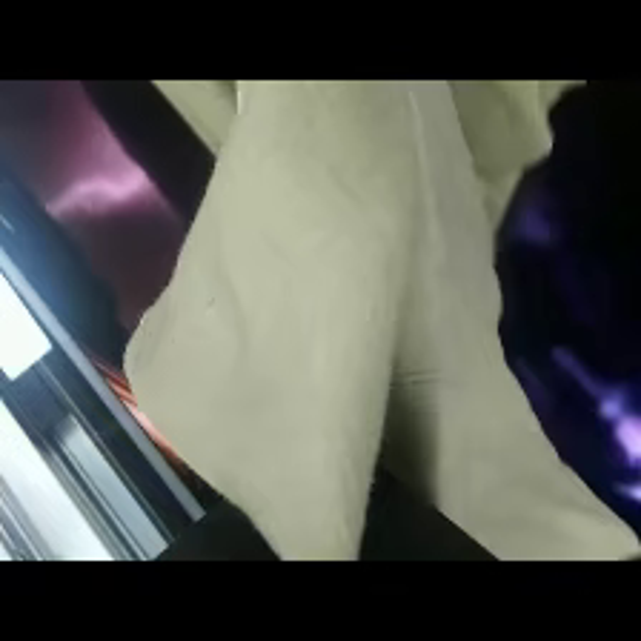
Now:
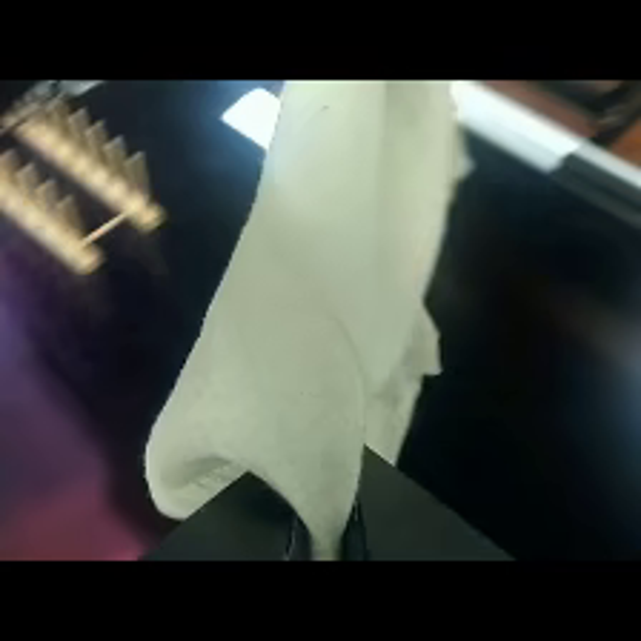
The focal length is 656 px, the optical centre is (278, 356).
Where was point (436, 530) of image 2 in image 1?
on the gripper
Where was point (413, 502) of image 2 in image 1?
on the gripper
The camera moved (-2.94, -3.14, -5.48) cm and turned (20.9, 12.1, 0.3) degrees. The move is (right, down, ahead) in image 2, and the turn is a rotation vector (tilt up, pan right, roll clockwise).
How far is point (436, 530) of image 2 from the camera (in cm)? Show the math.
Same point in image 1: it moves with the camera, so can't triangulate
Estimated depth ≈ 11.5 cm
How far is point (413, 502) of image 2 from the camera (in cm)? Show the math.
Same point in image 1: it moves with the camera, so can't triangulate
Estimated depth ≈ 12.7 cm
